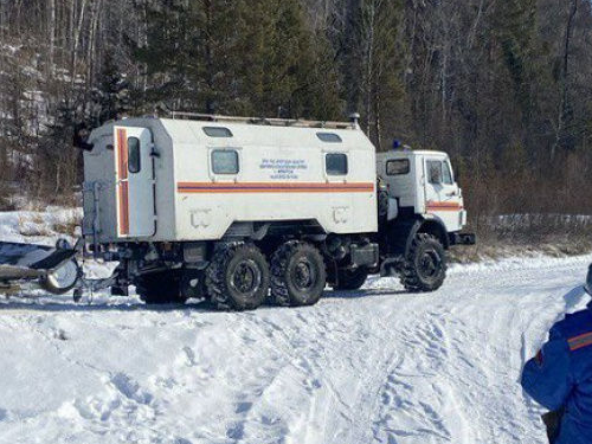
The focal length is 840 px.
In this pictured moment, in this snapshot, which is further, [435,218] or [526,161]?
[526,161]

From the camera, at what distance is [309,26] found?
45380 mm

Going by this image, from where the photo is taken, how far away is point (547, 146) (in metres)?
53.5

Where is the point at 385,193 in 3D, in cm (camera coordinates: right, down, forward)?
(178, -57, 1670)

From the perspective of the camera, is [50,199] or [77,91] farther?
[77,91]

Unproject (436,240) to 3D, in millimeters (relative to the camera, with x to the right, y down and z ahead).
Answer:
(2814, 378, 16864)

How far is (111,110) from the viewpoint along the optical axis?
31.0 metres

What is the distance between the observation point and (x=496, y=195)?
30.2m

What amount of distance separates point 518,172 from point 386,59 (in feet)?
28.8

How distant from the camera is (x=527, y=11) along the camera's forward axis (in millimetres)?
56400

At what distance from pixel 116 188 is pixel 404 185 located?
256 inches

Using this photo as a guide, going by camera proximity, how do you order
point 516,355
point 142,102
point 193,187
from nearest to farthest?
point 516,355 < point 193,187 < point 142,102

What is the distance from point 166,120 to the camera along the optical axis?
43.1 feet

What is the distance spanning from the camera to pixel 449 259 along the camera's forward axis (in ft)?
80.2

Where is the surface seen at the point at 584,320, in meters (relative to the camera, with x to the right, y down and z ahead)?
(1.18, 0.40, 3.46)

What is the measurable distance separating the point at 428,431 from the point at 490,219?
74.7ft

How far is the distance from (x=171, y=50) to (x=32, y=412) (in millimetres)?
22012

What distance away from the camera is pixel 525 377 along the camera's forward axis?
3.66 m

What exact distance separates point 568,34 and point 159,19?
33.4m

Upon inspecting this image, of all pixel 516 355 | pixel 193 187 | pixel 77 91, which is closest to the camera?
pixel 516 355

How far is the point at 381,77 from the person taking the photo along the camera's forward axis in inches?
1406

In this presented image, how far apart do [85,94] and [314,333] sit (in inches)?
1247

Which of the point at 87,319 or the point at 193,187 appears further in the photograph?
the point at 193,187
